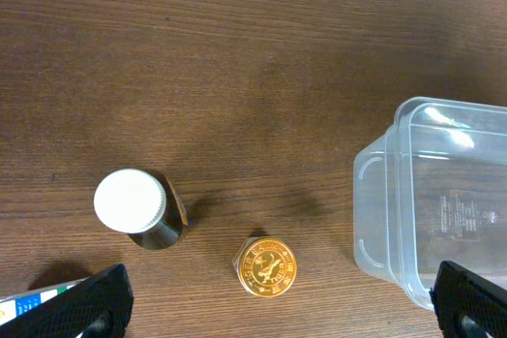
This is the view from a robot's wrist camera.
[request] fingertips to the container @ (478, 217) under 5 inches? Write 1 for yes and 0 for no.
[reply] 0
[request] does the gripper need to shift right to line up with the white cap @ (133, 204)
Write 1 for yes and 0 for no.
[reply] 0
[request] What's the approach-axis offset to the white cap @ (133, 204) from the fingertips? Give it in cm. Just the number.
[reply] 5.4
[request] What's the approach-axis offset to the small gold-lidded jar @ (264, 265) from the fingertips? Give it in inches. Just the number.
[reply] 3.5
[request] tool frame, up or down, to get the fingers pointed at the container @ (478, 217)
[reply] down
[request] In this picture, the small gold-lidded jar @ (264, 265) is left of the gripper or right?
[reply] left
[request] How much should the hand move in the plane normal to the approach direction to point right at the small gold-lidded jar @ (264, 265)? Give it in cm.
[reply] 1.3 left, 7.8 down
